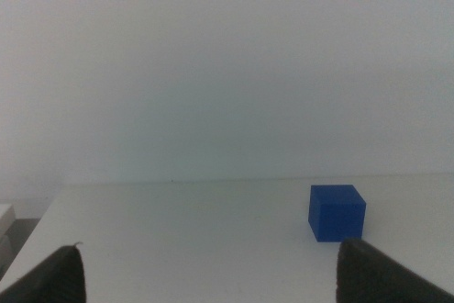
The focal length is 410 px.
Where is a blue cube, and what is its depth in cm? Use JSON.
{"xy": [337, 202], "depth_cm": 46.1}
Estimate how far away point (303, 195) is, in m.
0.599
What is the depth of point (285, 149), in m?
0.633
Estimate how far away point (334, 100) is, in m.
0.604
